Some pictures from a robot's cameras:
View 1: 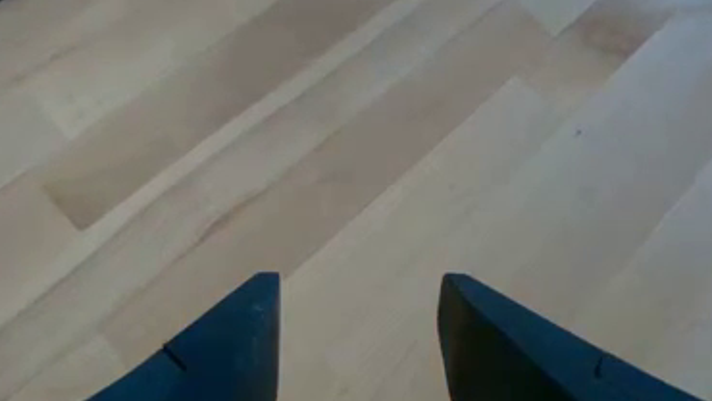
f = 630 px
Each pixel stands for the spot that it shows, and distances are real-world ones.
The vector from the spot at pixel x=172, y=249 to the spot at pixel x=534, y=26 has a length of 12.2 inches.
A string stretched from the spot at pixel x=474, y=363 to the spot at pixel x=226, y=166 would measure 12.8 inches.
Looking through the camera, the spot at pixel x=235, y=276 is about 14.5 inches away.
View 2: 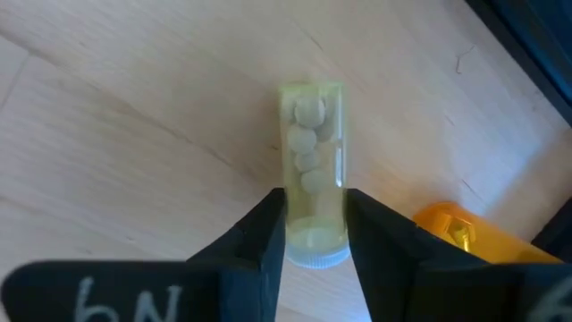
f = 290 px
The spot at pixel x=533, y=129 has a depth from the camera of 5.3 inches.
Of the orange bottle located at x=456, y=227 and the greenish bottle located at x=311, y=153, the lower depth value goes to the greenish bottle.
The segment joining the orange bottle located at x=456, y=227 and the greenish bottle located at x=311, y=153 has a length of 3.2 inches.
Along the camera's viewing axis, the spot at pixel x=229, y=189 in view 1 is 15.3 inches out.
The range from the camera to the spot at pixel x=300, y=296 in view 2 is 5.1 inches.
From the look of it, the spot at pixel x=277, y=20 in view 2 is 3.6 inches from the camera.
